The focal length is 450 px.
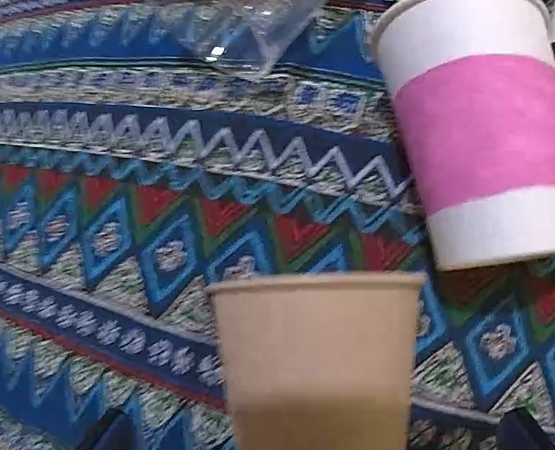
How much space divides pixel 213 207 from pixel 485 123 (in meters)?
0.13

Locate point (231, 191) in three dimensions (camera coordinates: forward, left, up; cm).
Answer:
(20.8, 2.1, 1.6)

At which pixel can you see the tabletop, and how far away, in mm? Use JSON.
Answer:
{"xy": [43, 218], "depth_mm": 233}

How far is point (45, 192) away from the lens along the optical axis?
0.24 metres

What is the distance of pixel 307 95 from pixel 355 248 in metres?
0.08

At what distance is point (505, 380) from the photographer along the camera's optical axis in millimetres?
158

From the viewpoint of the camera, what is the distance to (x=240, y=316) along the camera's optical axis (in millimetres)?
121

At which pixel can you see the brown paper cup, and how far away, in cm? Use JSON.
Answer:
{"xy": [322, 417], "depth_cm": 11.1}

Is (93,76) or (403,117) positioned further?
(93,76)

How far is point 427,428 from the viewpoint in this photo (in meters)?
0.16

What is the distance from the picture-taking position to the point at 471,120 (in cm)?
13.3

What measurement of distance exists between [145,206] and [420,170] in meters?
0.13

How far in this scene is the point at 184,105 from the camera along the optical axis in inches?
9.06

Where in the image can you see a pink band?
(485, 124)

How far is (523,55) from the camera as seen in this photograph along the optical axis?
129mm

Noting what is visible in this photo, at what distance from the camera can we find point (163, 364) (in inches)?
7.59

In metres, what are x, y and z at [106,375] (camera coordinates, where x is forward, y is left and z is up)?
(0.198, 0.085, -0.071)

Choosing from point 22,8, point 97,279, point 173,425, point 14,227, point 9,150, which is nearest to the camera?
point 173,425

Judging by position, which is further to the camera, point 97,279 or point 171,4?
point 171,4

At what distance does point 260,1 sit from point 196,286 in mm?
139
